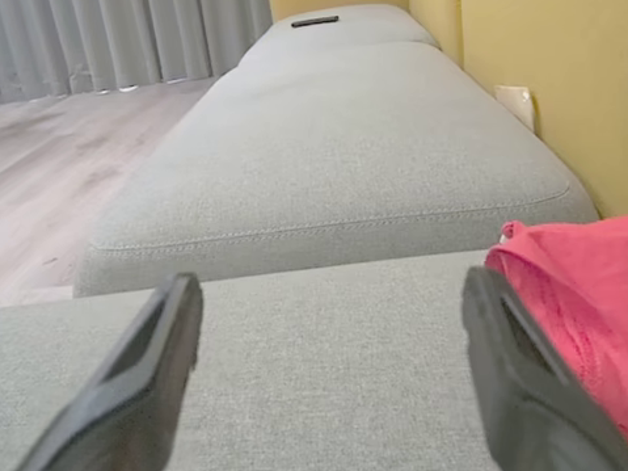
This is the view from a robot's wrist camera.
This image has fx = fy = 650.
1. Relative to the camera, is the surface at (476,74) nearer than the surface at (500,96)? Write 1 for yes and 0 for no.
0
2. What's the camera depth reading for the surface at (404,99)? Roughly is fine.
3 feet
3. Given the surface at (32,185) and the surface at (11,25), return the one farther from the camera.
the surface at (11,25)
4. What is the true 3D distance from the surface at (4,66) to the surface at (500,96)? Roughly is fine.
12 feet
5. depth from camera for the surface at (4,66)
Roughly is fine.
13 feet
